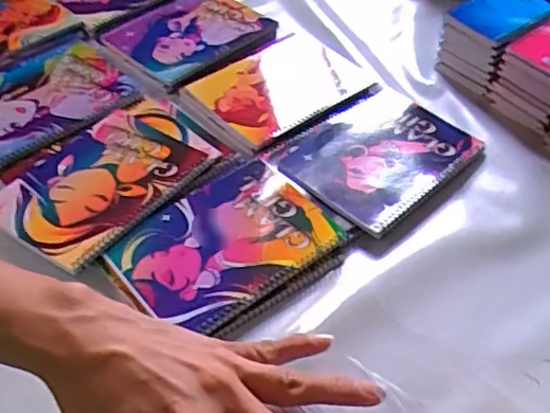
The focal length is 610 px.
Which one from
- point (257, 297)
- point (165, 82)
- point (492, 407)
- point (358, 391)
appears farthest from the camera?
point (165, 82)

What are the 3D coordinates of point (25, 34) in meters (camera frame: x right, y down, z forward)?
(-0.325, -0.225, 0.811)

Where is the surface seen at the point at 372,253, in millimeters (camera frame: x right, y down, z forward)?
(100, 48, 611)

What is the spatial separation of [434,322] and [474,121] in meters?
0.29

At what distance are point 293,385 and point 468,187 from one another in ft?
1.41

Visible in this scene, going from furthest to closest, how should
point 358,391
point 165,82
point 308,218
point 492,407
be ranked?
point 165,82
point 308,218
point 492,407
point 358,391

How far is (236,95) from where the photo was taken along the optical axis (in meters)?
0.75

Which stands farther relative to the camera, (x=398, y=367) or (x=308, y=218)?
(x=308, y=218)

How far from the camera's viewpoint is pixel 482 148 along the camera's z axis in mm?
682

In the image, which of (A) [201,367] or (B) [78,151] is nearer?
(A) [201,367]

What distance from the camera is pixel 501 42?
724mm

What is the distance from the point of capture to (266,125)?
70.9cm

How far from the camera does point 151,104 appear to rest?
0.75m

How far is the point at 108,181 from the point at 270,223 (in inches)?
7.08

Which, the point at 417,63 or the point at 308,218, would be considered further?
the point at 417,63

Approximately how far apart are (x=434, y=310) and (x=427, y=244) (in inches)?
3.48

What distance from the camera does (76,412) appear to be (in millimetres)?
279

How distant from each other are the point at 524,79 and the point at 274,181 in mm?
319

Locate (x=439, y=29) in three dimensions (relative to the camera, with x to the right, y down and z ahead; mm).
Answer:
(224, -241, 814)

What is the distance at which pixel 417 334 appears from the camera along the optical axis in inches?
21.59

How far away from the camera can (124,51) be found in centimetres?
81.2

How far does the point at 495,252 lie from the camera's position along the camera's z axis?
60.8 cm

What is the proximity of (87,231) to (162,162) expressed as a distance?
0.386 ft
